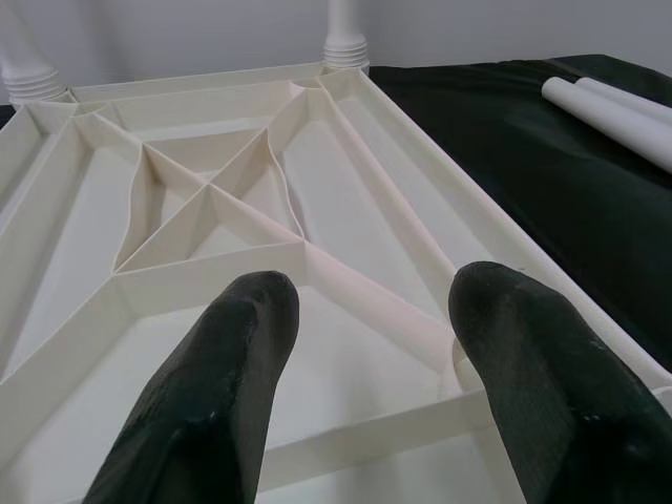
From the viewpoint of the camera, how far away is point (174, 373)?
6.1cm

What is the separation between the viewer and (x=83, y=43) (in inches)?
20.69

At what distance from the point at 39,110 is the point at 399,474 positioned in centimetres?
45.6

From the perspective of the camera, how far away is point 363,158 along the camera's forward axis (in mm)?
328

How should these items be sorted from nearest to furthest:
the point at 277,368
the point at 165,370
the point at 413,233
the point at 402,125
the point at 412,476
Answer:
the point at 165,370 → the point at 277,368 → the point at 412,476 → the point at 413,233 → the point at 402,125

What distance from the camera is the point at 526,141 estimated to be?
395 millimetres

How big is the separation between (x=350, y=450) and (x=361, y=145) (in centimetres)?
24.2

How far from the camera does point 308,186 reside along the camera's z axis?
1.065 feet

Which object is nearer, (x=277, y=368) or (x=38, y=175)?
(x=277, y=368)

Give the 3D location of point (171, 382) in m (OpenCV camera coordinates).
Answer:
(-0.024, 0.019, 0.060)

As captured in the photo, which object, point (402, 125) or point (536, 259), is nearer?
point (536, 259)

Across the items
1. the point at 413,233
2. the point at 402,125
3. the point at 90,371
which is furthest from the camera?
the point at 402,125

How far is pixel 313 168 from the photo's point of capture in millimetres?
344

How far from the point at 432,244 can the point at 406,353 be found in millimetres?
74

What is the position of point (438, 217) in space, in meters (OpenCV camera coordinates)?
(0.064, -0.021, 0.277)

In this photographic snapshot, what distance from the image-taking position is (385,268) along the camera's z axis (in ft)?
0.799

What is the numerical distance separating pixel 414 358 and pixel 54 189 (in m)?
0.291

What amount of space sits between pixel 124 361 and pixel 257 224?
0.360 feet

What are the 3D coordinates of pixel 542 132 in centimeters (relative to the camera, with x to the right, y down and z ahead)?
(19.6, -11.4, 40.9)

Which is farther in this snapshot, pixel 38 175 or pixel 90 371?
pixel 38 175

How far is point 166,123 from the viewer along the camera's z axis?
42.6 centimetres

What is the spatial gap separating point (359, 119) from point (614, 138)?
0.775 ft

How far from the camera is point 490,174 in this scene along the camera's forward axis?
34.3 centimetres
